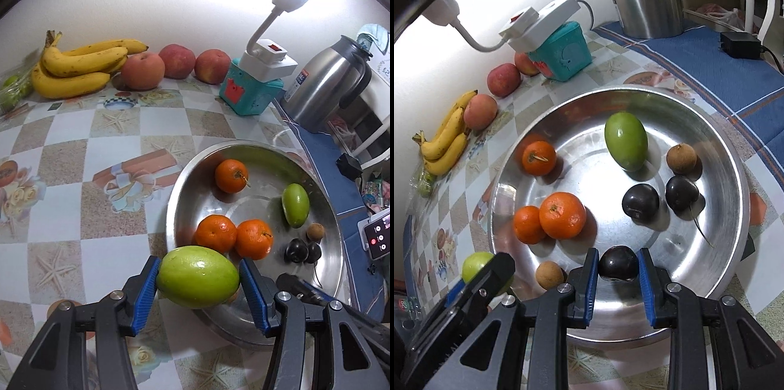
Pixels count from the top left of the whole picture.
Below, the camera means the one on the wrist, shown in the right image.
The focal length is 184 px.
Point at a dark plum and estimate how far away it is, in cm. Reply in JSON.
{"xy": [617, 266], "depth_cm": 10.9}
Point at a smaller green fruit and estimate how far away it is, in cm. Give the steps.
Location: (626, 145)
Edge pixels: (607, 148), (647, 135)
Apparent size = √((647 - 607)² + (148 - 135)²) = 42 px
Actual size ≈ 3.4 cm
Distance from the camera = focal length · actual size / apparent size = 184 · 3.4 / 42 = 14.9 cm
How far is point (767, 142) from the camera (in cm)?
13.5
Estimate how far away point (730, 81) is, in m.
0.16
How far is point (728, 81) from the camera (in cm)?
16.4
